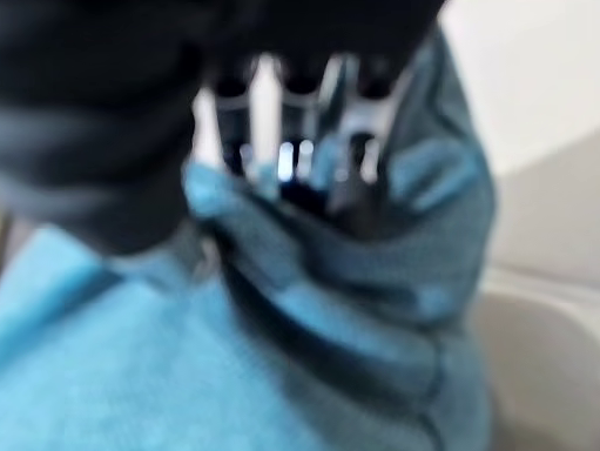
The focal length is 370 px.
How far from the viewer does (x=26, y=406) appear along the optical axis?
4.44 inches

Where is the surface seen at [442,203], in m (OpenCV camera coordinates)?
(0.046, -0.007, 0.126)

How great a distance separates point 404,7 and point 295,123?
0.182 ft

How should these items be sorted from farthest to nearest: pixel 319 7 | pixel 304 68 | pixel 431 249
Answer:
1. pixel 431 249
2. pixel 304 68
3. pixel 319 7

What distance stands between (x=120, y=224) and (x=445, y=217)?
99 mm

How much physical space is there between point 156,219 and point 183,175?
11mm

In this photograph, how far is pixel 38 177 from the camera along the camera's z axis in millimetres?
57

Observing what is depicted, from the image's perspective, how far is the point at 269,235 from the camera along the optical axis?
0.344 feet

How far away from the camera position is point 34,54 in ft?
0.146

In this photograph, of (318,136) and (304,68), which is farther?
(318,136)

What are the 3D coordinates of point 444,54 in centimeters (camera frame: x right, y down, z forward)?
(4.9, -5.9, 13.2)

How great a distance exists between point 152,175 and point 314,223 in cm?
5.4

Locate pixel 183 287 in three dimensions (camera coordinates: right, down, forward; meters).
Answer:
(-0.030, 0.016, 0.095)

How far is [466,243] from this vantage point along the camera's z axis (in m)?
0.130

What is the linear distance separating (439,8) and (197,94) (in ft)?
0.156

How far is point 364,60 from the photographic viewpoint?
8.2cm

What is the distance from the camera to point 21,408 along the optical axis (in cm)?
11.3

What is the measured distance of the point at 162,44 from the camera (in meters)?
0.053

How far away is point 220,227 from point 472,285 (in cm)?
9.1

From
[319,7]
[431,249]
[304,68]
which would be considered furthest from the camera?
[431,249]

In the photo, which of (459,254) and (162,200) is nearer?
(162,200)

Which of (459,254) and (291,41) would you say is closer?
(291,41)

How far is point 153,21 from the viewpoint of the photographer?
5.0cm
